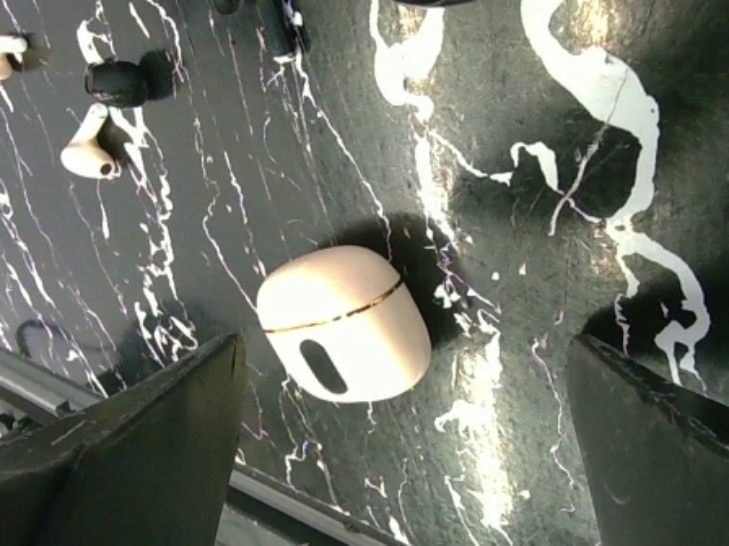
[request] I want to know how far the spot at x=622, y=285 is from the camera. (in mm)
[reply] about 133 millimeters
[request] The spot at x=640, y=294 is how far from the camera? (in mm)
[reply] about 131 millimeters
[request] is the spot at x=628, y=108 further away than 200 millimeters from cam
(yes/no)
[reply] no
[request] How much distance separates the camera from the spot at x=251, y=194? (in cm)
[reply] about 20.2 centimeters
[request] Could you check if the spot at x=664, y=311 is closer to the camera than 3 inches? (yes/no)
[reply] no
